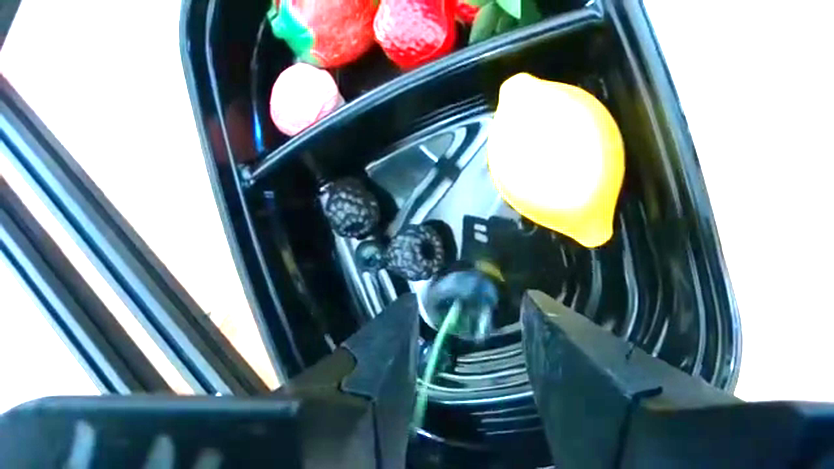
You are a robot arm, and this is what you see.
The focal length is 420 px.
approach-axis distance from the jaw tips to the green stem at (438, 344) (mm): 58
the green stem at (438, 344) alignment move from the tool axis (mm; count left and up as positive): (3, -49)
